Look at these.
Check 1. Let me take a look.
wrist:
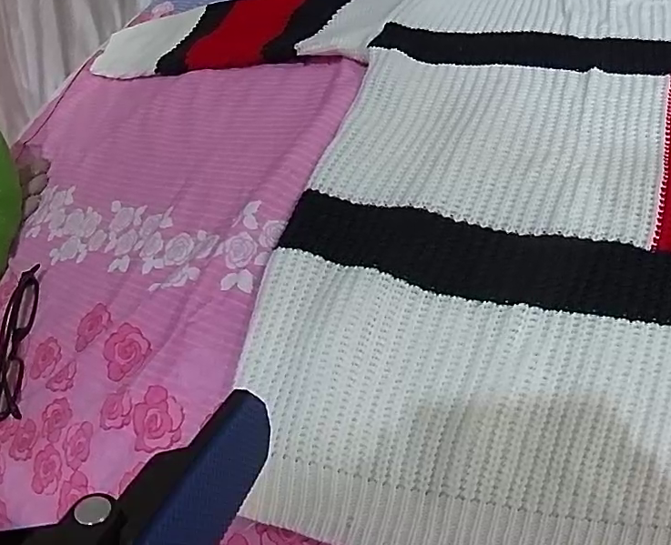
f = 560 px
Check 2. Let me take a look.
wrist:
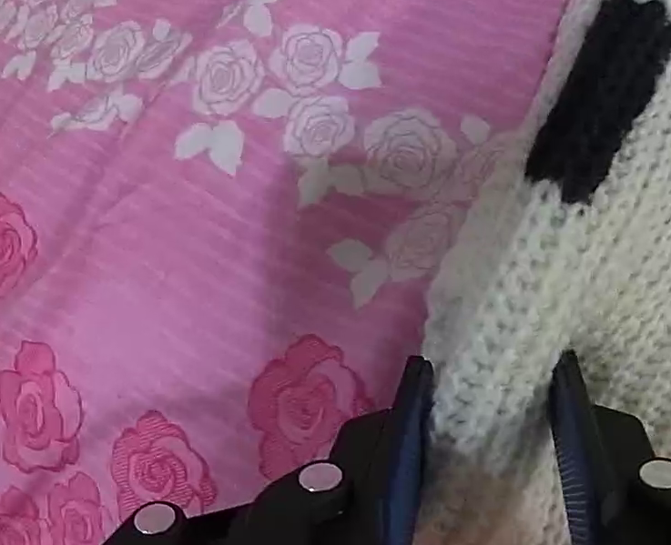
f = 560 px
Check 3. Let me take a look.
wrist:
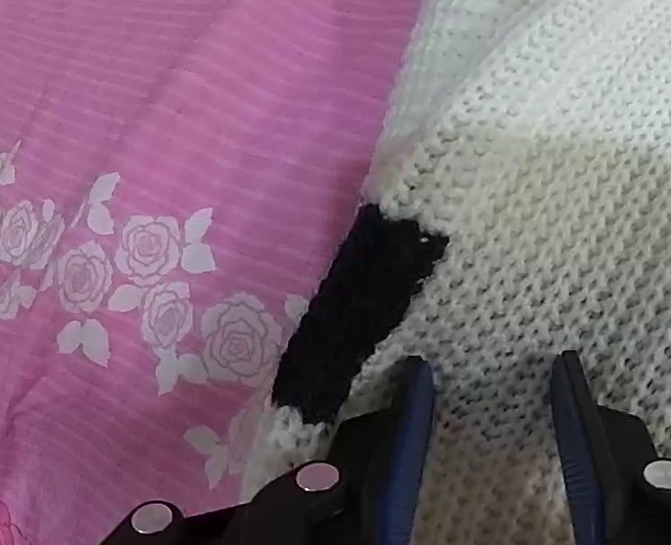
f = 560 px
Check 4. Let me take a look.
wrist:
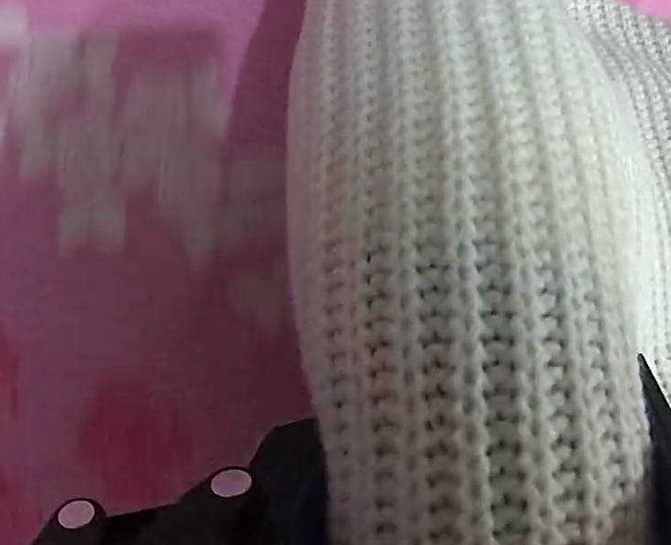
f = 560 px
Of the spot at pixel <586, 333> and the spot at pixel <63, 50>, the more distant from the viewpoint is the spot at pixel <63, 50>.
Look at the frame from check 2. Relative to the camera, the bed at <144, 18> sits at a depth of 18.9 cm.
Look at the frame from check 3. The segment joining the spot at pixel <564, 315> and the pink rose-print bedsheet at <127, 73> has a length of 19.2 cm.
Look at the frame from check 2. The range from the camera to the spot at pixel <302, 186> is 15.4 cm.
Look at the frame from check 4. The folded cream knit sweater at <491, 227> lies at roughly 8.8 cm from the camera.
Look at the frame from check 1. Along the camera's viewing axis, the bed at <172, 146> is 47.1 cm out.
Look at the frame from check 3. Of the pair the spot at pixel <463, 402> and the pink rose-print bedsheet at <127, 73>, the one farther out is the pink rose-print bedsheet at <127, 73>.
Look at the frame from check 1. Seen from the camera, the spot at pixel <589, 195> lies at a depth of 29.4 cm.
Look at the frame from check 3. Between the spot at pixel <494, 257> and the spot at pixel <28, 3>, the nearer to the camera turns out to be the spot at pixel <494, 257>.
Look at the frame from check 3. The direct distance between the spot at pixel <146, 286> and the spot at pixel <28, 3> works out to 22.1 cm.
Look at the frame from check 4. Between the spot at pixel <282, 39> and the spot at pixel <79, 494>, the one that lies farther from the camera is the spot at pixel <282, 39>.
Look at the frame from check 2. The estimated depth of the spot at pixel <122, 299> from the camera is 15.8 cm.
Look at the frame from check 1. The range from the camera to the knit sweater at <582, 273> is 27.1 cm.
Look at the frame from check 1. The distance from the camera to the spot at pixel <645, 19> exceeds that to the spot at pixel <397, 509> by 12.1 cm.
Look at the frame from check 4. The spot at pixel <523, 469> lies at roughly 7.9 cm from the camera.
